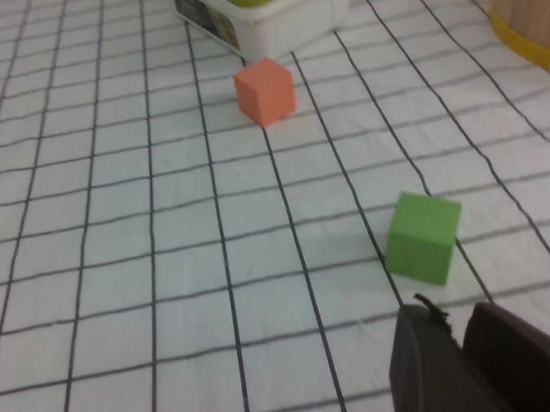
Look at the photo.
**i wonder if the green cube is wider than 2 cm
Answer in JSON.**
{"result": true}

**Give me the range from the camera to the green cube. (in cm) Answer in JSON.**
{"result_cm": 29.4}

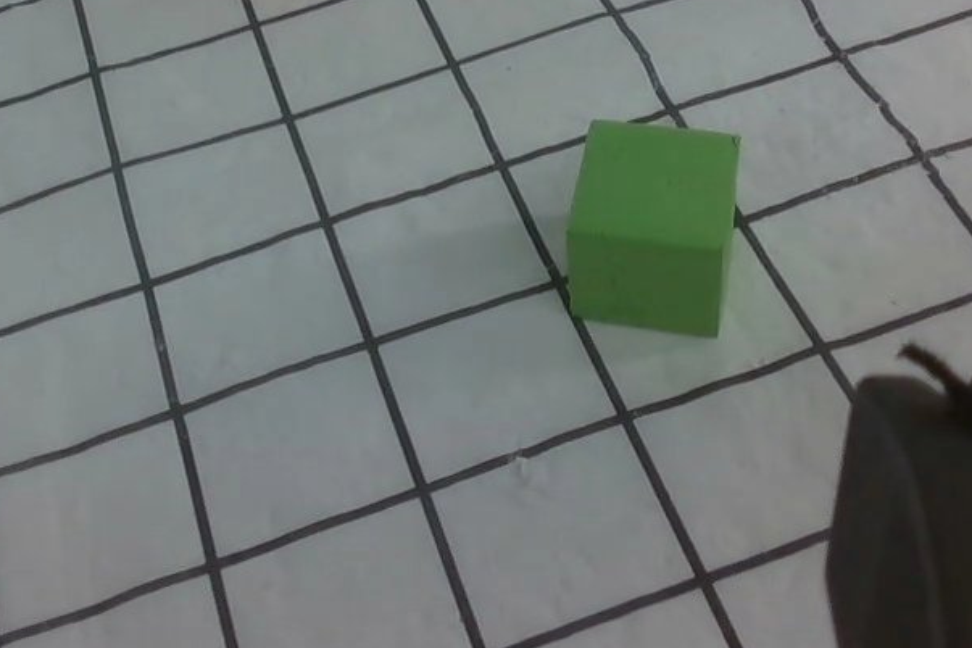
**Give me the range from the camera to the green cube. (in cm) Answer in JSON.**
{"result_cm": 32.0}

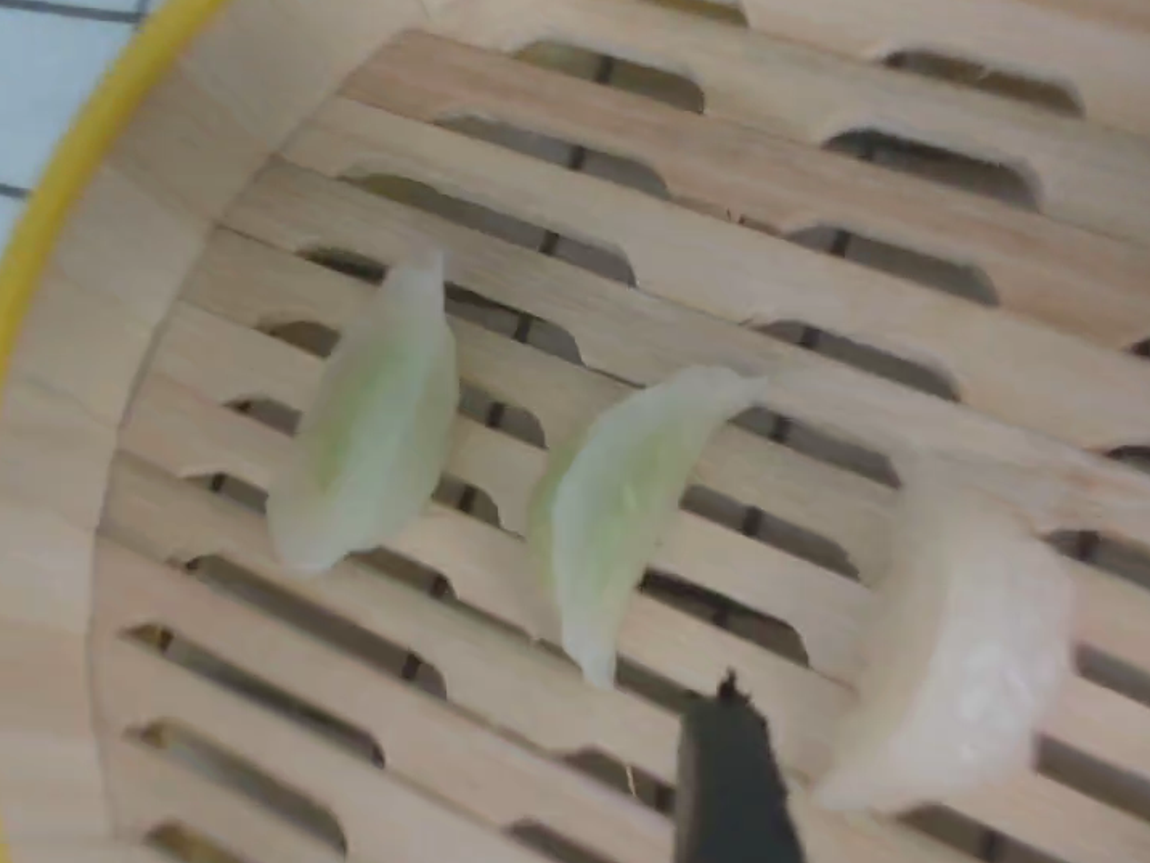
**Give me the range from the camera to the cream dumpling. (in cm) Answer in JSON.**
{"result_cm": 20.0}

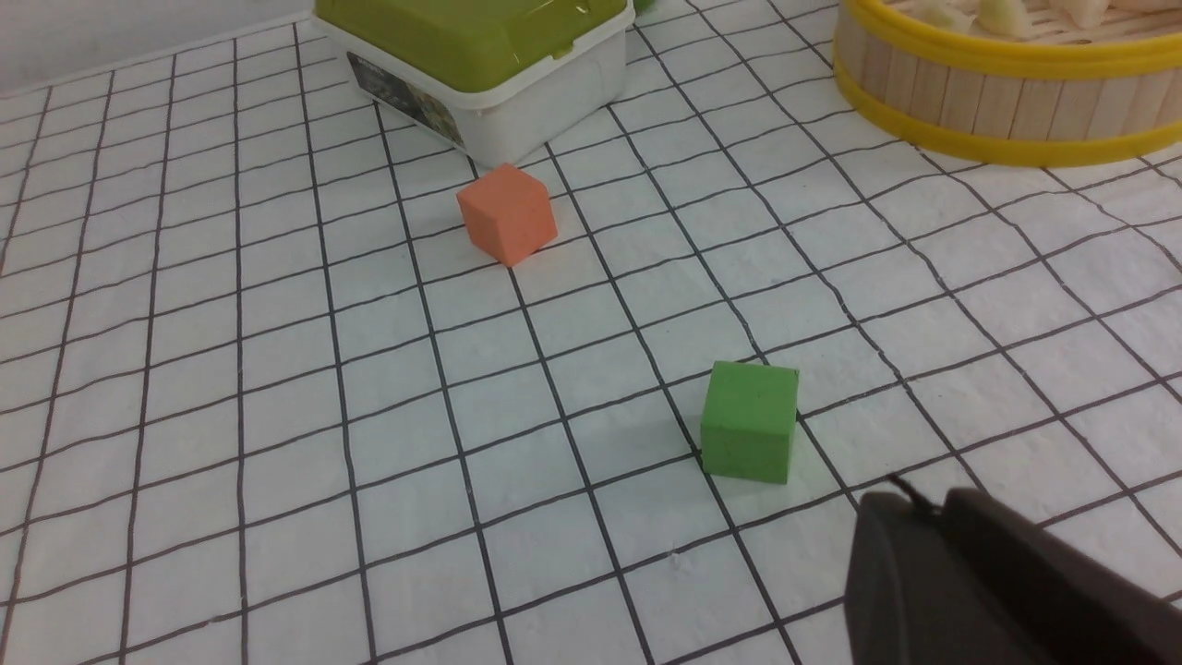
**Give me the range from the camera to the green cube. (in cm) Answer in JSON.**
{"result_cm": 32.2}

